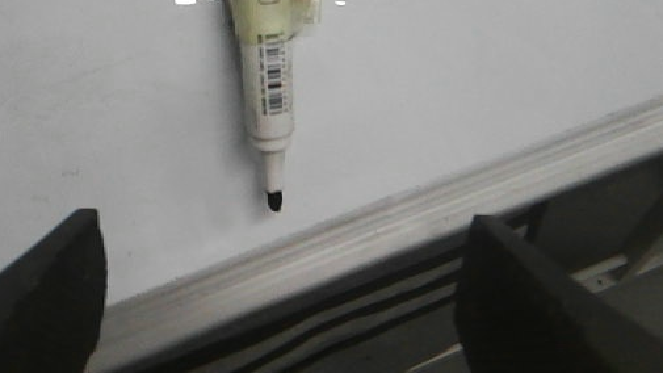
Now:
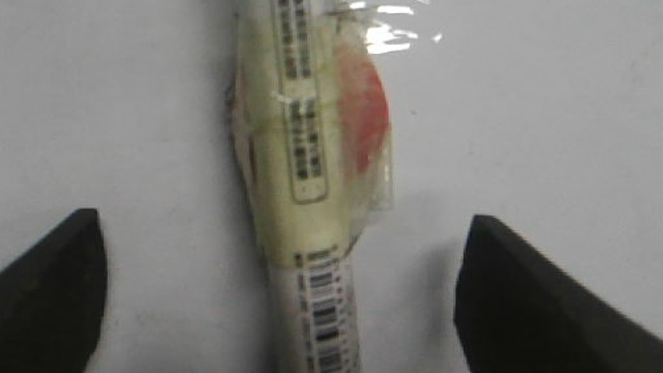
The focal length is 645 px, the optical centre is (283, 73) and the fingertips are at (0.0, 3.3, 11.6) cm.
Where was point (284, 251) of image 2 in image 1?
[251, 33]
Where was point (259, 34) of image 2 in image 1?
out of view
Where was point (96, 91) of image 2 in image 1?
out of view
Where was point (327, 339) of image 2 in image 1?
[274, 88]
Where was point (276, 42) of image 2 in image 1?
out of view
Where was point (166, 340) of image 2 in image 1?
[172, 99]
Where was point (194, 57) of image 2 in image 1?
out of view
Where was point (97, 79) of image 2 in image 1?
out of view
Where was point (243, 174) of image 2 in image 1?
out of view
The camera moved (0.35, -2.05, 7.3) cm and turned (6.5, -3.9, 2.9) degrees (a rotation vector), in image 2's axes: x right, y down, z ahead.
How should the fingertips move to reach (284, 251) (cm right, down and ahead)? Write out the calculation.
Match in image 1: (251, 33)
Lens distortion: small
Without the rotation = (251, 33) rotated by (-6.5, 3.9, -2.9) degrees = (295, 107)
Parallax in y = 107 − 251 = -144 px
Pixels from centre = 107 − 73 = 34 px
Depth = (focal length × move down − pixels from centre × move ahead) / parallax = (645 × (-2.05) − 34 × 7.3) / (-144) = (-1322.25 − 248.2) / (-144) = -1570.45 / (-144) = 10.9 cm
Right of the camera = (x − centre x) × depth / focal length = (284 − 283) × 10.9 / 645 = 0.0 cm
Down from the camera = (y − centre y) × depth / focal length = (251 − 73) × 10.9 / 645 = 3.0 cm
Offset = (right, down, depth) − fingertips = (0.0, 3.0, 10.9) − (0.0, 3.3, 11.6) = (0.0, -0.3, -0.7) cm
If I closed now, would that point be between the fingertips? yes
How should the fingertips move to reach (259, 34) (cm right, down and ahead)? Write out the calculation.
Match in image 1: out of view, so can't triangulate
Depth ≈ 10.6 cm
Right of the camera = (x − centre x) × depth / focal length = (259 − 283) × 10.6 / 645 = -0.4 cm
Down from the camera = (y − centre y) × depth / focal length = (34 − 73) × 10.6 / 645 = -0.6 cm
Offset = (right, down, depth) − fingertips = (-0.4, -0.6, 10.6) − (0.0, 3.3, 11.6) = (-0.4, -3.9, -1.0) cm
If I closed now, would that point be between the fingertips? no
